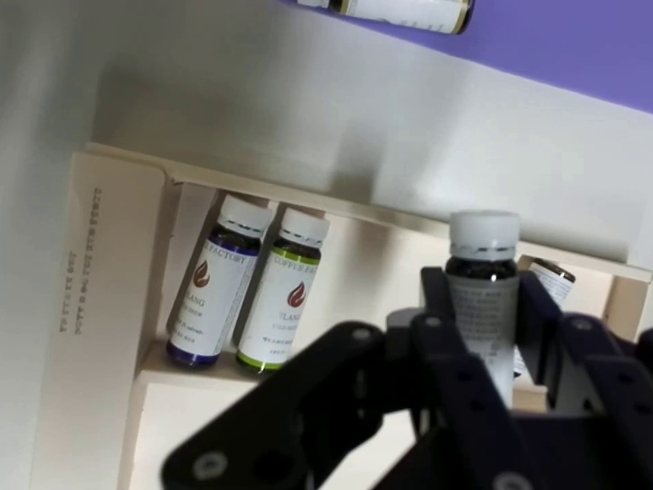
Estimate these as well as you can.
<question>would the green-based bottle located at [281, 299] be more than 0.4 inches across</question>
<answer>Yes</answer>
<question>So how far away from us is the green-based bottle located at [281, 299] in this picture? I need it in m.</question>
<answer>It's roughly 0.226 meters from the lens.</answer>
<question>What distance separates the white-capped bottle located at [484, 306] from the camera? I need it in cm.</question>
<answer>That's 15.3 centimeters.</answer>
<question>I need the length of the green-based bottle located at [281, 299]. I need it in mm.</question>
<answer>About 75 millimeters, I think.</answer>
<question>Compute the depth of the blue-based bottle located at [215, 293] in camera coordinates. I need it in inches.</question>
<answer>8.6 inches or so.</answer>
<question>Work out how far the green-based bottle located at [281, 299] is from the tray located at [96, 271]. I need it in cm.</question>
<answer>It comes to 7.5 centimeters.</answer>
